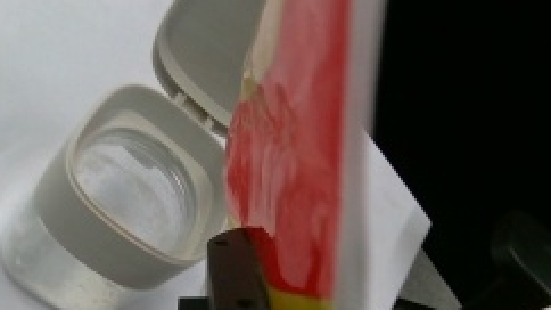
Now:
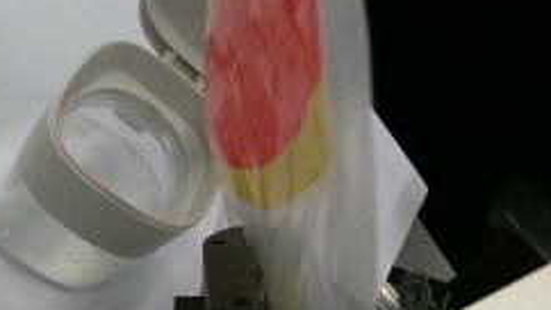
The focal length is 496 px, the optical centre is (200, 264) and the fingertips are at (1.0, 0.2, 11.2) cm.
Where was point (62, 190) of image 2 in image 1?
[74, 222]
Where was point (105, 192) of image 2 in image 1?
[115, 225]
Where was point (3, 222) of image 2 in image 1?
[16, 252]
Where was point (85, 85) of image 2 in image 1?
[100, 124]
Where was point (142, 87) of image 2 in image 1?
[154, 127]
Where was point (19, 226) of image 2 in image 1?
[32, 257]
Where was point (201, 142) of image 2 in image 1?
[209, 179]
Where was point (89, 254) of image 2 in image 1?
[100, 285]
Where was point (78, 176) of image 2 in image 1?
[90, 209]
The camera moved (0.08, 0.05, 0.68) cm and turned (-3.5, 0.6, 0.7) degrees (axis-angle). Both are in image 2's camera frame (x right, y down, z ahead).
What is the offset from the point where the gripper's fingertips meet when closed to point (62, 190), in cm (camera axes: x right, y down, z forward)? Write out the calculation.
Match in image 1: (74, 222)
Lens distortion: small
Without the rotation = (74, 222) rotated by (3.5, -0.6, -0.7) degrees = (67, 193)
Parallax in x = 67 - 62 = 5 px, too small to triangulate
Depth ≈ 18.4 cm
Right of the camera = (x - centre x) · depth / focal length = (62 - 200) · 18.4 / 496 = -5.1 cm
Down from the camera = (y - centre y) · depth / focal length = (190 - 264) · 18.4 / 496 = -2.7 cm
From the fingertips = (right, down, depth) - fingertips = (-5.1, -2.7, 18.4) - (1.0, 0.2, 11.2) = (-6.1, -2.9, 7.2) cm
Between the fingers? no
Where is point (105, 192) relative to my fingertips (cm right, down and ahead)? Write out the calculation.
Match in image 1: (115, 225)
Lens distortion: small
Without the rotation = (115, 225) rotated by (3.5, -0.6, -0.7) degrees = (108, 195)
Parallax in x = 108 - 105 = 3 px, too small to triangulate
Depth ≈ 17.8 cm
Right of the camera = (x - centre x) · depth / focal length = (105 - 200) · 17.8 / 496 = -3.4 cm
Down from the camera = (y - centre y) · depth / focal length = (192 - 264) · 17.8 / 496 = -2.6 cm
From the fingertips = (right, down, depth) - fingertips = (-3.4, -2.6, 17.8) - (1.0, 0.2, 11.2) = (-4.4, -2.8, 6.6) cm
Between the fingers? no
